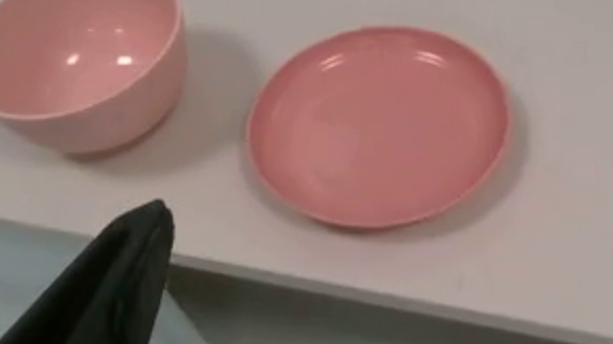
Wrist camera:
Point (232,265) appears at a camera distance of 41.8 centimeters.
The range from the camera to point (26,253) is 51.8 centimeters.
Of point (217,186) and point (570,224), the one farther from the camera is point (217,186).
